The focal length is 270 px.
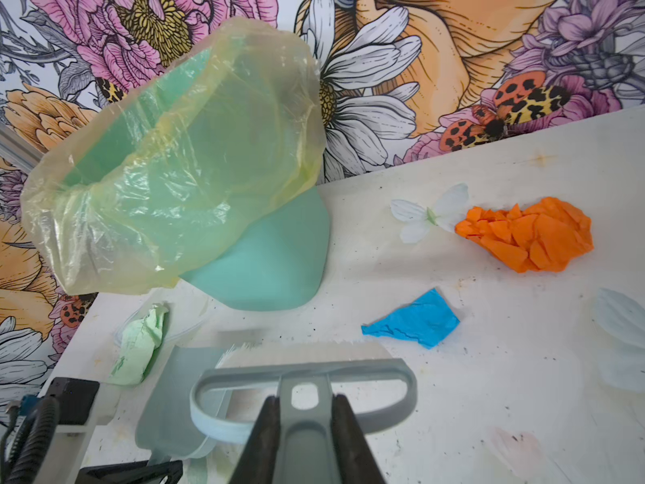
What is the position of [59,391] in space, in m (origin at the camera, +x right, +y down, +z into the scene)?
(-0.209, 0.110, 0.196)

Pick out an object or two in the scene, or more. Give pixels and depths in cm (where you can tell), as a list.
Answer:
- grey brush (345,369)
- orange wad (529,235): 30.6 cm
- blue scrap (412,320): 30.7 cm

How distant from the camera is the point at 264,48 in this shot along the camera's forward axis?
226 mm

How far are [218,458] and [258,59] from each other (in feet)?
1.305

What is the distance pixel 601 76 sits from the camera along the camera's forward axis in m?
0.360

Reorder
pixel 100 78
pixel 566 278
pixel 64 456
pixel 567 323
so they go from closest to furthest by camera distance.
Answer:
pixel 64 456 → pixel 567 323 → pixel 566 278 → pixel 100 78

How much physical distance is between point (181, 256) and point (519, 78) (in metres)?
0.446

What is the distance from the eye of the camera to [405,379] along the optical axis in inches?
4.33

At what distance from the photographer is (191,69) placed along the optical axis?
31.6cm

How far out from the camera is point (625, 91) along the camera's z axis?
369 millimetres

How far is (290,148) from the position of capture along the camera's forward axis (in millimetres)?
255

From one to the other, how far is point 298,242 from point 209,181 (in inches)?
5.61

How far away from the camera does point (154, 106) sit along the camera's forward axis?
0.334m

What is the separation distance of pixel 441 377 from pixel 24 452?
0.328 m

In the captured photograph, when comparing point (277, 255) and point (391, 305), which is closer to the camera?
point (277, 255)

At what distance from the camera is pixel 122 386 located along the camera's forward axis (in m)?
0.436

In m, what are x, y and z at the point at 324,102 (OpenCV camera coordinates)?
(0.001, -0.196, 0.422)

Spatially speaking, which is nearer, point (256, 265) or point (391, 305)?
point (256, 265)
